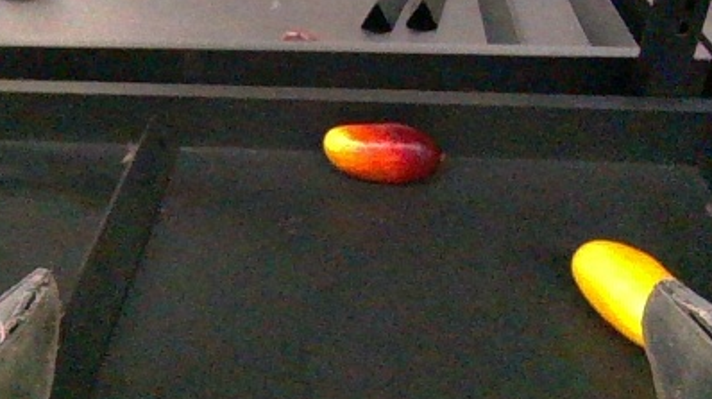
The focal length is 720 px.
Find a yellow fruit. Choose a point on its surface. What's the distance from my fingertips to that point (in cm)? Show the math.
Where the fingertips would meet: pixel (348, 301), depth ≈ 10.0 cm
Yellow fruit: pixel (618, 283), depth ≈ 58.5 cm
Forward = object depth - fingertip depth = 58.5 - 10.0 = 48.5 cm
Right of the fingertips ≈ 26.1 cm
Down from the fingertips ≈ 9.5 cm
Total distance = √(forward² + right² + down²) = √(48.5² + 26.1² + 9.5²) = 55.9 cm
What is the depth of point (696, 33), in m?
0.761
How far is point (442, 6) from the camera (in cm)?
115.7
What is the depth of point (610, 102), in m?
0.781
